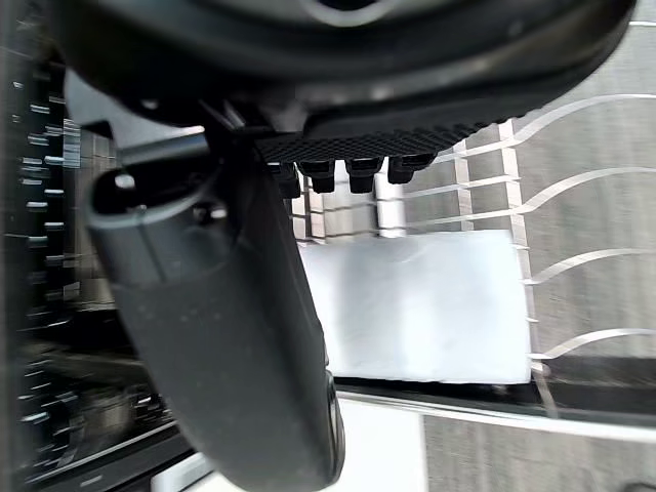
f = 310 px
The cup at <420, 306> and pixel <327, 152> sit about 10.1 cm from each other.
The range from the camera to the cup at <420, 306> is 15.2 cm.
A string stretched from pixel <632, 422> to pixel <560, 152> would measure 60.4 cm.
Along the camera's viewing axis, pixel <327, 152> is 7.9 cm out.
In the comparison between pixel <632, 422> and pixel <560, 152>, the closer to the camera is pixel <632, 422>.
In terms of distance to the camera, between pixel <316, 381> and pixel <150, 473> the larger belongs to pixel <150, 473>.
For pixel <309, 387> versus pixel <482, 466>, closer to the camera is pixel <309, 387>.
